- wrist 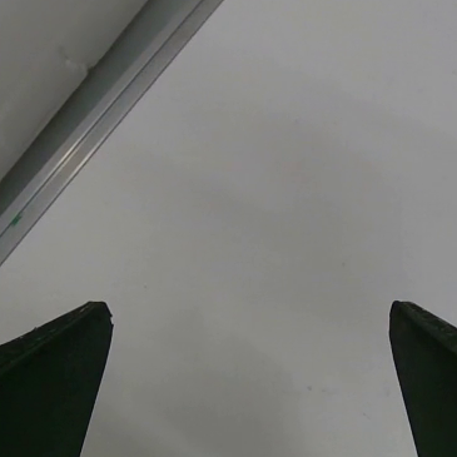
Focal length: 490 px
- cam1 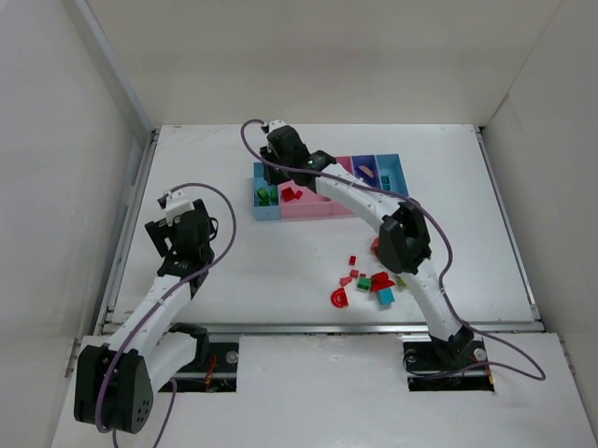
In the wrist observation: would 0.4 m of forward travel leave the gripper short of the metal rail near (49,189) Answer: no
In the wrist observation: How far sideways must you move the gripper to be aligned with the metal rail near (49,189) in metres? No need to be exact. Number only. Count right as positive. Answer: -0.14
